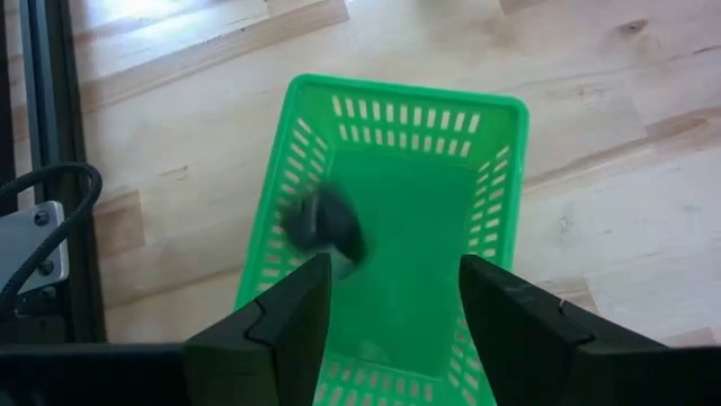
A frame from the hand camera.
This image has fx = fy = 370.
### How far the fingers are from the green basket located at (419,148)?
122 millimeters

